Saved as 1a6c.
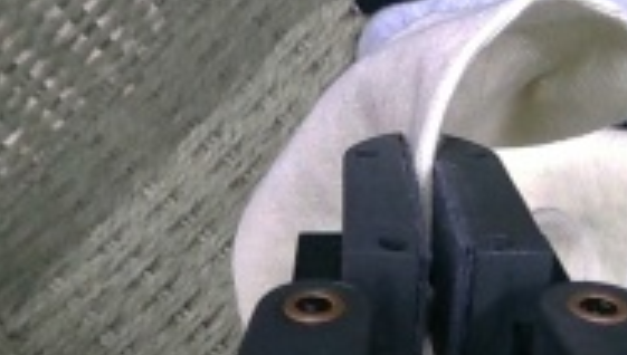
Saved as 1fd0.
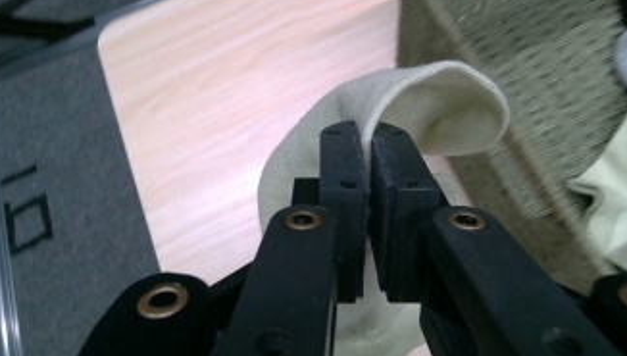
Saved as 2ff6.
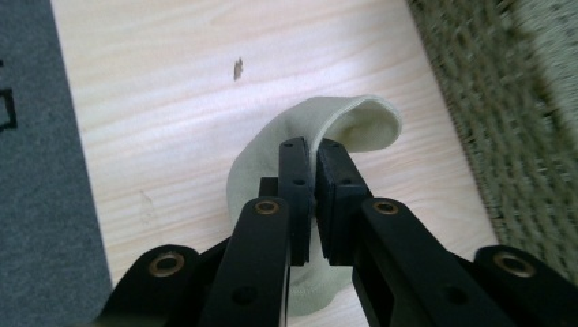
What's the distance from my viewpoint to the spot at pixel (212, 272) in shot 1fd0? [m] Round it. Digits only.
0.33

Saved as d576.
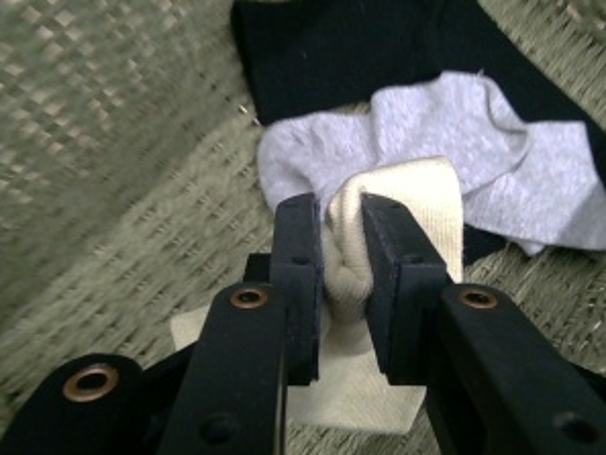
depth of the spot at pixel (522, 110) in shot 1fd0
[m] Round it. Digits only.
0.33

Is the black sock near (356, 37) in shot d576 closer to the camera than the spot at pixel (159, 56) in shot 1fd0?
yep

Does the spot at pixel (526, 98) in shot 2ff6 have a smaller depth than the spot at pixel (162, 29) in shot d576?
yep

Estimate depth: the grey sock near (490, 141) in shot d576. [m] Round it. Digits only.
0.22

